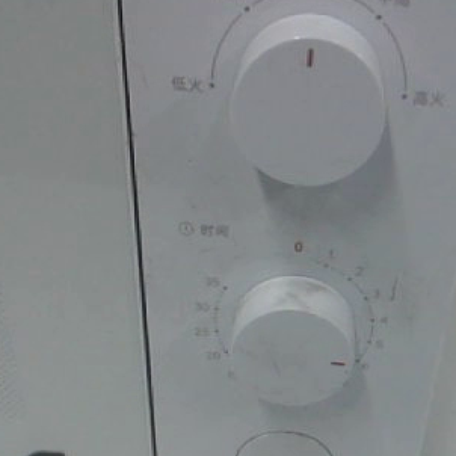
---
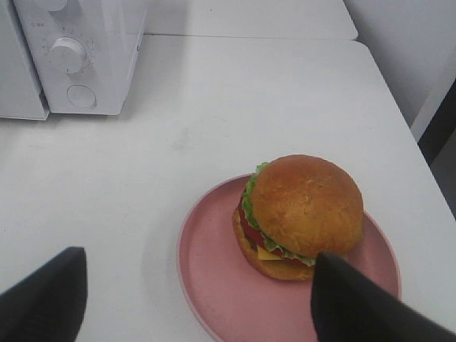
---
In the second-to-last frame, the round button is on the right.
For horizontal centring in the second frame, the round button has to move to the right.
